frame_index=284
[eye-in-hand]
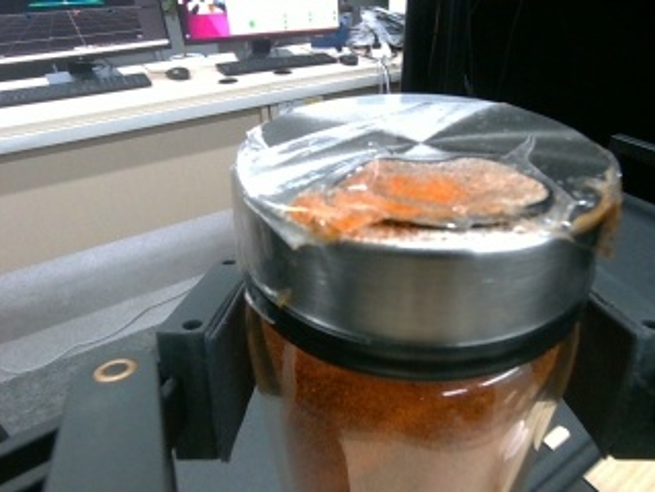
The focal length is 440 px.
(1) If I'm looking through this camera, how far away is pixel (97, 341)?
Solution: The estimated depth of pixel (97, 341) from the camera is 5.2 ft.
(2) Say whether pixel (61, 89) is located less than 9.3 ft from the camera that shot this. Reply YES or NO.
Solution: YES
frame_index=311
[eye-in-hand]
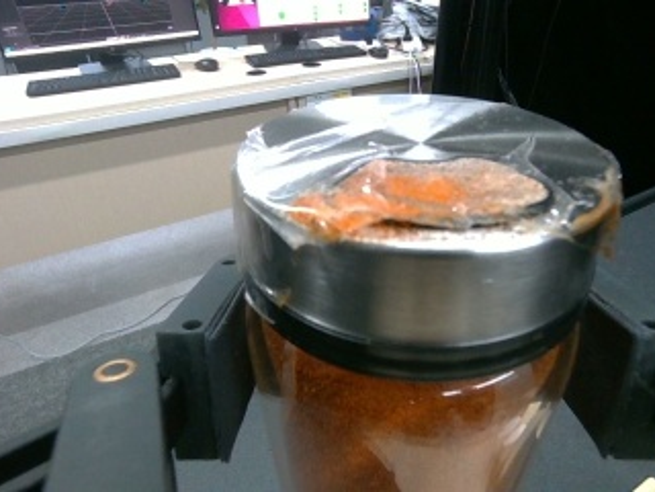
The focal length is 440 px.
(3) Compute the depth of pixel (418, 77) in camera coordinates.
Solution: Pixel (418, 77) sits 5.4 ft from the camera.
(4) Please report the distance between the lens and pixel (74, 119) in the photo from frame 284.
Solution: As far as I can tell, pixel (74, 119) in the photo from frame 284 is 4.3 ft from the camera.
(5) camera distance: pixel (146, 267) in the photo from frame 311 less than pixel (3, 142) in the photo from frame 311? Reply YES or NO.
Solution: NO
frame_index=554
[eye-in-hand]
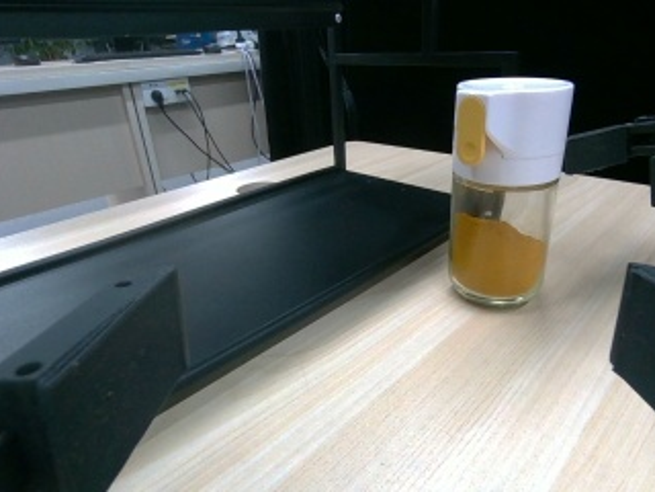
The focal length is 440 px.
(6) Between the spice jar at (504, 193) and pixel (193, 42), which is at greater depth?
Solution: Of the spice jar at (504, 193) and pixel (193, 42), the more distant from the viewpoint is pixel (193, 42).
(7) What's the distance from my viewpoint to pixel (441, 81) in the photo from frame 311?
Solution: Seen from the camera, pixel (441, 81) in the photo from frame 311 lies at a depth of 4.0 ft.
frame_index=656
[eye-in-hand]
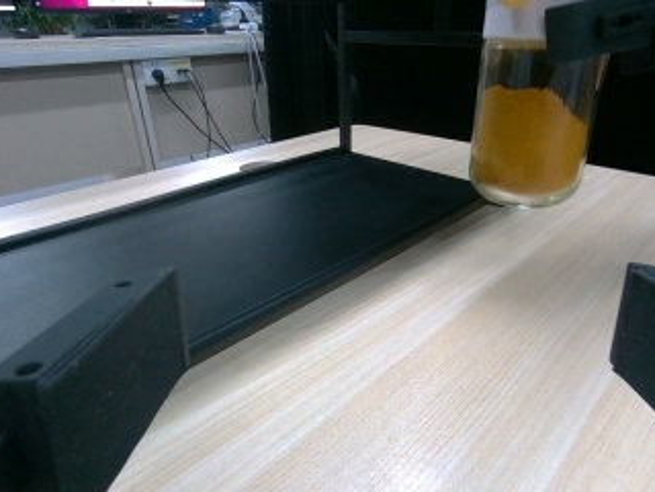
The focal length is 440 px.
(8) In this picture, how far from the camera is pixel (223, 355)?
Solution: The scene depth at pixel (223, 355) is 0.7 ft.
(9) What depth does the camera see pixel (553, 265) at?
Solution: From the lens, pixel (553, 265) is about 1.0 ft away.
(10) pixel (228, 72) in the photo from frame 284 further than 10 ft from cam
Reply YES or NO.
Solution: NO
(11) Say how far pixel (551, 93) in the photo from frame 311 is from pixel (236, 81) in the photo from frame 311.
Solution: The distance from pixel (551, 93) in the photo from frame 311 to pixel (236, 81) in the photo from frame 311 is 3.2 ft.
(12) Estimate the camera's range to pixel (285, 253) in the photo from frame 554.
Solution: The distance between the lens and pixel (285, 253) in the photo from frame 554 is 1.1 ft.
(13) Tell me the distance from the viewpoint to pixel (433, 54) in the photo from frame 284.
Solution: The estimated depth of pixel (433, 54) in the photo from frame 284 from the camera is 4.0 ft.
